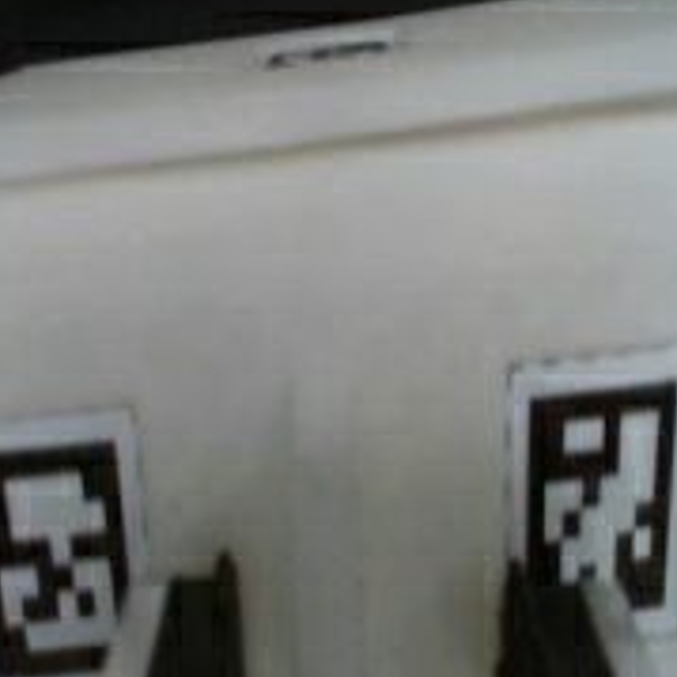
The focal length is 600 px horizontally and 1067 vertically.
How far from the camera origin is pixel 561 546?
8.4 cm

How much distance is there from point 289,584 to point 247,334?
0.070ft

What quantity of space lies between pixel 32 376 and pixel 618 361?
0.076m

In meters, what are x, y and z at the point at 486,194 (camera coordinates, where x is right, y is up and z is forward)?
(0.018, 0.010, 0.074)

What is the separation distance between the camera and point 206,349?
7.7cm

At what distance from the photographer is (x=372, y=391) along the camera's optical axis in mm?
79

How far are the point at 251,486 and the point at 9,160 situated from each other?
1.52 inches

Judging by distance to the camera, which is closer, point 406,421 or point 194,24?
point 406,421

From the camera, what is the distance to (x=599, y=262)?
0.249ft

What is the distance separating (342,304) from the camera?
7.6cm

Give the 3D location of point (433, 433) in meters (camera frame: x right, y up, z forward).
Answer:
(0.013, -0.007, 0.080)

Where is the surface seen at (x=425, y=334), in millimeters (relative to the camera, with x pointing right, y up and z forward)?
(11, 0, 77)

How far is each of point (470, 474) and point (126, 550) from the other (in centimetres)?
4.7

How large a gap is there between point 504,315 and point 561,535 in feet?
0.067

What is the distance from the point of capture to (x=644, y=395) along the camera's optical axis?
0.080 meters

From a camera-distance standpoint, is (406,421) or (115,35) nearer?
(406,421)

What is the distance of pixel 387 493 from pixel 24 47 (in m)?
0.096

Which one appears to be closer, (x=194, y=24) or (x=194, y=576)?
(x=194, y=576)

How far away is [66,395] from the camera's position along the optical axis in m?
0.078

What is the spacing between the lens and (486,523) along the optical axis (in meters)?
0.083

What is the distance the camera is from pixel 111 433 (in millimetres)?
79
